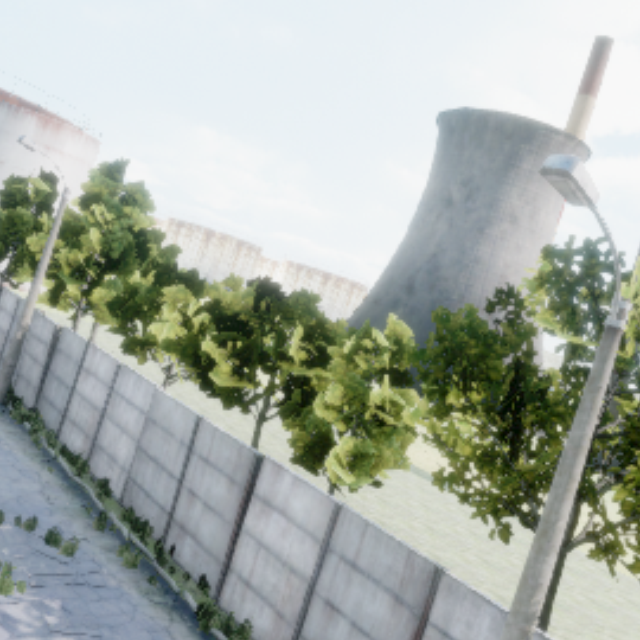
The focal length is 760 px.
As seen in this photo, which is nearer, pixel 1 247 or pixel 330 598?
pixel 330 598

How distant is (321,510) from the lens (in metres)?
16.6

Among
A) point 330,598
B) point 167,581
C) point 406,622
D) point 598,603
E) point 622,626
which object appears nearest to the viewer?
point 406,622

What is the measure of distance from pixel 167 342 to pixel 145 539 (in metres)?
9.19

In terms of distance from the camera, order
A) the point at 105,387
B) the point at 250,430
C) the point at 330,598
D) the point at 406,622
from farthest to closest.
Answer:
the point at 250,430 → the point at 105,387 → the point at 330,598 → the point at 406,622

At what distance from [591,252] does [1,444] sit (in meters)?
19.1

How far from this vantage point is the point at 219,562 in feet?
61.5

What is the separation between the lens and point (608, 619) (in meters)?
29.1

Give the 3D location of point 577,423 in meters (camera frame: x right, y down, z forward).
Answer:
(3.63, 1.45, 11.26)

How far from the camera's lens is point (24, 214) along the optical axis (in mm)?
43803

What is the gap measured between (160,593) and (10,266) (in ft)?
101

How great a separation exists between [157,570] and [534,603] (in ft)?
35.7

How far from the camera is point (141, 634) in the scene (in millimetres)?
15659

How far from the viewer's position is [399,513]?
34521 mm

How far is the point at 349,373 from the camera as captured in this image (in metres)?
23.7

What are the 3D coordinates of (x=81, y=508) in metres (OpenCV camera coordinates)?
(-6.88, 5.35, 21.58)

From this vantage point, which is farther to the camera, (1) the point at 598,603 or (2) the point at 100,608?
(1) the point at 598,603

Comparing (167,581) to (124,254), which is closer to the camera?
(167,581)

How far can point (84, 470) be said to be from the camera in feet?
81.1

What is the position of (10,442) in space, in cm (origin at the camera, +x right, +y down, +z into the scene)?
(-1056, 410, 2528)

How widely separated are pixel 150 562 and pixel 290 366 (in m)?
9.19

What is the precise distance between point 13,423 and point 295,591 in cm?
1552

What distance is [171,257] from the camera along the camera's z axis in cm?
4456
